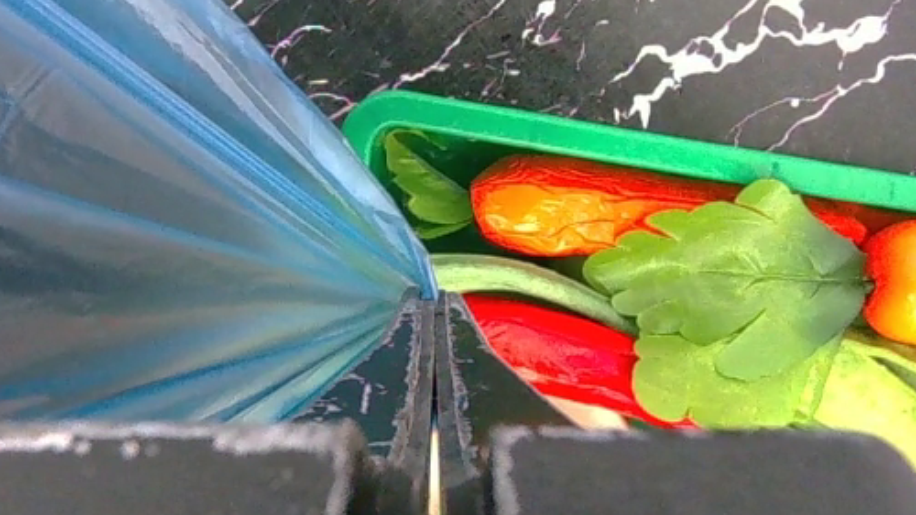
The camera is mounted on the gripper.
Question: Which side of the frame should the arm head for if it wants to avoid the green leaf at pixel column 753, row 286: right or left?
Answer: left

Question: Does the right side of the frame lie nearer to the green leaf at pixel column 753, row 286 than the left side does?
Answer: yes

